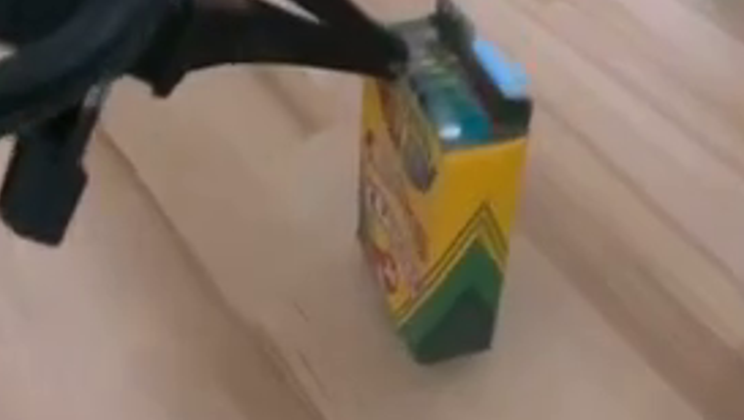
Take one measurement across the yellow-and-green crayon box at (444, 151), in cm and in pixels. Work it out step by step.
True size ≈ 12.3 cm
Edge pixels: (433, 362), (453, 5)
Size in the image = √((453 - 433)² + (362 - 5)²) = 358 px
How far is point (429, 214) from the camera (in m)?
0.271
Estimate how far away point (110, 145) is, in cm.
40.8
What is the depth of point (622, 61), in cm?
39.6
